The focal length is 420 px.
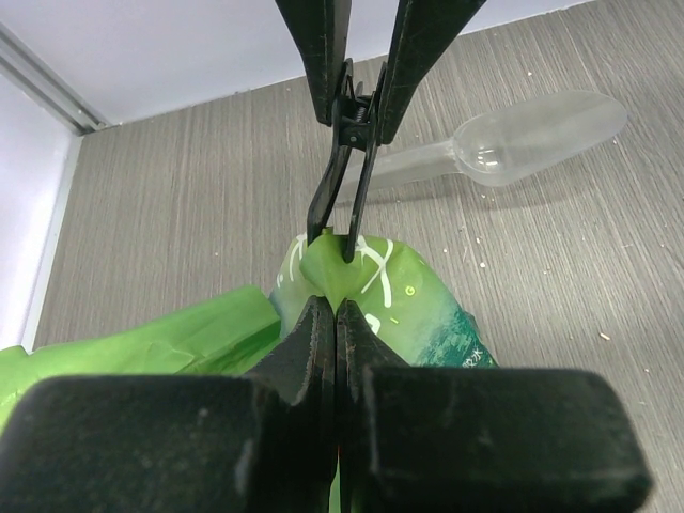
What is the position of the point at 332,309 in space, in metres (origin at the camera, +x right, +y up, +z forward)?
(-0.003, -0.017, 0.143)

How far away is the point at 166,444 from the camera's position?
3.1cm

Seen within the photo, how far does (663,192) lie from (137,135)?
1.706 ft

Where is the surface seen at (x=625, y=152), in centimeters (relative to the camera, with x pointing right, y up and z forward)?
(22.7, 8.5, 33.3)

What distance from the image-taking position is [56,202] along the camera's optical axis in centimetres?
47.7

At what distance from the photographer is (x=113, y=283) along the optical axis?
0.406m

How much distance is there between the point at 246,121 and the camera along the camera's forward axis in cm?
45.0

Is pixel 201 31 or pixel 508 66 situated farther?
pixel 201 31

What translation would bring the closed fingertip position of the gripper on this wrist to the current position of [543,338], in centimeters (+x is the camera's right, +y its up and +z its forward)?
(14.4, -3.8, 14.4)

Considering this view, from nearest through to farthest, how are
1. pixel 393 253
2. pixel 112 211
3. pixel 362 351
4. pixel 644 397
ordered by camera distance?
pixel 362 351 < pixel 393 253 < pixel 644 397 < pixel 112 211

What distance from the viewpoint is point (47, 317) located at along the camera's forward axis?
1.344ft

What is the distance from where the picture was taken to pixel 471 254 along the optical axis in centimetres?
33.0

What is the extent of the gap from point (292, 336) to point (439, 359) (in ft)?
0.296

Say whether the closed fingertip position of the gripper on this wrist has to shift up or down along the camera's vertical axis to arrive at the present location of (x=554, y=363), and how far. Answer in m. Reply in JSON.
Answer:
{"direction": "down", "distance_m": 0.054}

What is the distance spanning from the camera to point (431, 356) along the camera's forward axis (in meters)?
0.172

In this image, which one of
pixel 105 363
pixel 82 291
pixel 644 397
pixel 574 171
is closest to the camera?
pixel 105 363

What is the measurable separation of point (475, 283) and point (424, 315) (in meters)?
0.162

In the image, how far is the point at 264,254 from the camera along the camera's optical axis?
0.377 m

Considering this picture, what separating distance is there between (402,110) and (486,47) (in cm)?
34.4

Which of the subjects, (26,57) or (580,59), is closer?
(580,59)

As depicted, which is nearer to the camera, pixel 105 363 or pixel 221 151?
pixel 105 363

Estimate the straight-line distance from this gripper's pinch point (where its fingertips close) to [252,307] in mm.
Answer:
35

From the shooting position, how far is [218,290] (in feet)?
1.225

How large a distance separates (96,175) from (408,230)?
1.198 feet

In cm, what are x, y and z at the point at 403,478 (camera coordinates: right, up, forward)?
(0.5, -1.6, 3.1)

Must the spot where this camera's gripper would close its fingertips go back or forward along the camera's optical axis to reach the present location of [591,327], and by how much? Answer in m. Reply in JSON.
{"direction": "forward", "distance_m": 0.139}

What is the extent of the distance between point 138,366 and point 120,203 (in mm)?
364
